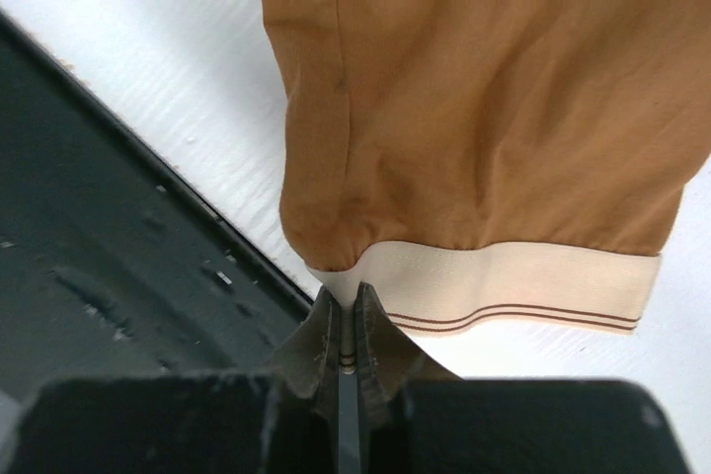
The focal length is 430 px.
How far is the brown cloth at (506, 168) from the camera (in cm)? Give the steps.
Physical size ≈ 15.5 cm
Endpoints: (285, 168), (699, 168)
Size in pixels = 699 - 285 = 414 px
Distance = focal length * physical size / size in pixels = 430 * 15.5 / 414 = 16.1 cm
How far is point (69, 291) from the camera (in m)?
0.18
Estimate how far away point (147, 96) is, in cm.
16.1
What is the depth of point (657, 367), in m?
0.20
